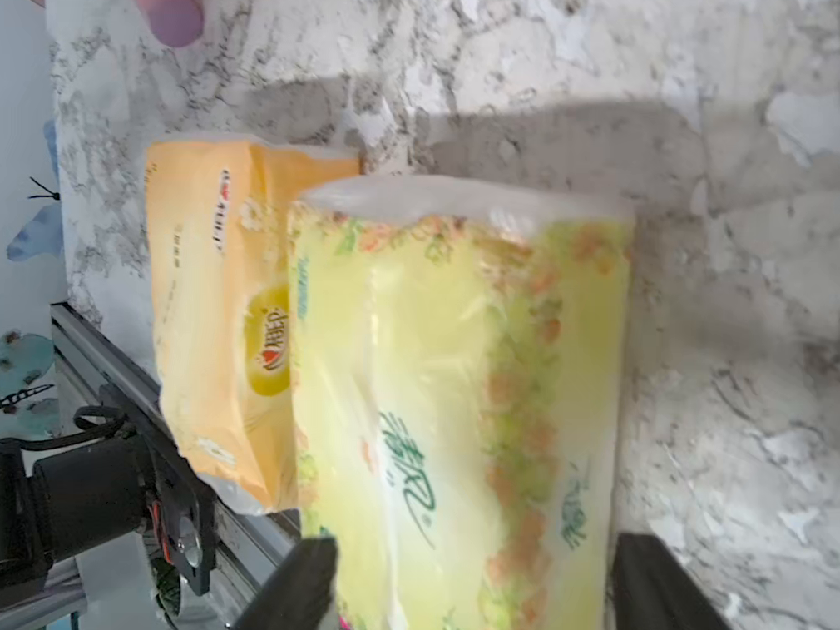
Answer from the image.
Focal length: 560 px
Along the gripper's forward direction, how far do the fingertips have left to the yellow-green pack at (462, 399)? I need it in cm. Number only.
2.7
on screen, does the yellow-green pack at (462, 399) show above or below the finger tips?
above
